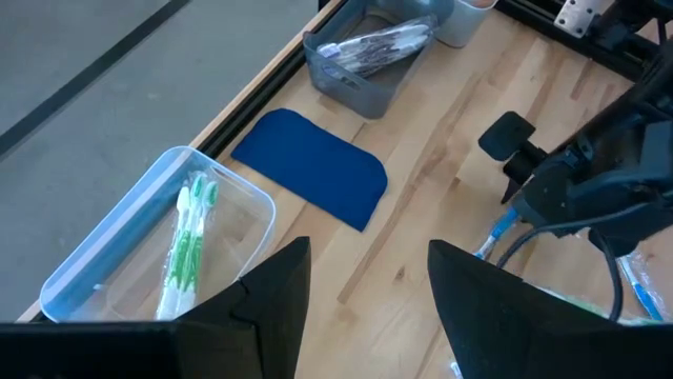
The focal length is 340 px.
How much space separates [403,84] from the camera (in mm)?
456

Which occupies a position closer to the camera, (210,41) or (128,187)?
(128,187)

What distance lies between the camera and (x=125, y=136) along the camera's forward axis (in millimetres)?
1339

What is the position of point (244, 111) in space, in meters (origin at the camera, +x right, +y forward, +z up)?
(-0.126, 0.452, 0.108)

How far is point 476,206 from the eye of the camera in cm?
44.7

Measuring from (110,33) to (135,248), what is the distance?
5.200 feet

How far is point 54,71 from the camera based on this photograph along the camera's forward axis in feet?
4.67

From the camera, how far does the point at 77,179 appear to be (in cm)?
126.4

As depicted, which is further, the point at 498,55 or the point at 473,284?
the point at 498,55

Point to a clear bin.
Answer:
(158, 247)

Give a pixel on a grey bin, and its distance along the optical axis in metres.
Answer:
(358,94), 0.444 metres

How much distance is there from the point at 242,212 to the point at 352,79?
8.45 inches

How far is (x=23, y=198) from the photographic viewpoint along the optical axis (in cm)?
122.7

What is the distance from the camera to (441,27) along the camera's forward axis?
50.9cm

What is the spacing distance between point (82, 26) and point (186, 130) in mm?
749

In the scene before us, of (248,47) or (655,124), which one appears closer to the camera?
(655,124)

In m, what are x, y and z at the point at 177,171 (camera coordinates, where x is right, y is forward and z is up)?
(-0.177, 0.370, 0.024)

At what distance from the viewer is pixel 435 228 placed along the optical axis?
43.2 cm

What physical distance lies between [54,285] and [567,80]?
2.348 feet
